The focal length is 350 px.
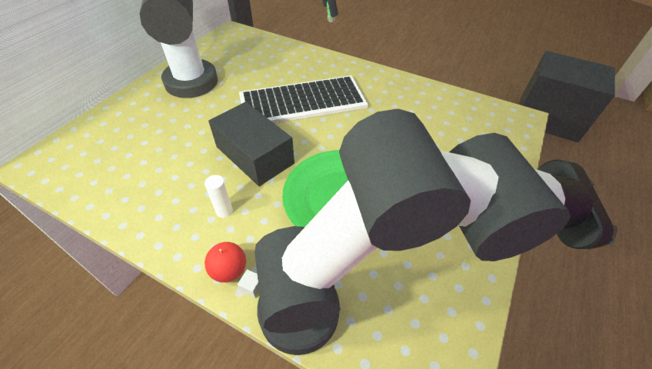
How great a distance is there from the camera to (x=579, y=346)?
3.618 ft

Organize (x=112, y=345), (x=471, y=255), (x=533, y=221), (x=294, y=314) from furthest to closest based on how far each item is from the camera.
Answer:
(x=112, y=345) > (x=471, y=255) > (x=294, y=314) > (x=533, y=221)

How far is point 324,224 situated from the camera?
0.36 meters

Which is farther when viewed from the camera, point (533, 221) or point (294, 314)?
point (294, 314)

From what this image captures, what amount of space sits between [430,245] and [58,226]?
3.010ft

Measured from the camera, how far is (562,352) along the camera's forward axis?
1090 mm

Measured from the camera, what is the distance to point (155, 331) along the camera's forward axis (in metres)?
1.11

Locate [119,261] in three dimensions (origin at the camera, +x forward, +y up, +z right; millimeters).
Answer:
(1133, -251, -669)

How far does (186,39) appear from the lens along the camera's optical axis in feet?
2.58

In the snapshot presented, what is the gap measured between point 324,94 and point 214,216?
16.29 inches

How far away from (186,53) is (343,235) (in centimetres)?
69.8

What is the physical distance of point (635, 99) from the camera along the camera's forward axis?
1909 millimetres

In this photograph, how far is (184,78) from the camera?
2.867 feet

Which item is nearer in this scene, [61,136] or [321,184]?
[321,184]

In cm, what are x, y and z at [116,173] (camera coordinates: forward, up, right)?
(72.4, 2.3, -43.4)

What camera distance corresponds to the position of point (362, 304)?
1.819ft

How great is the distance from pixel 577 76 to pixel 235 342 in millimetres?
1786

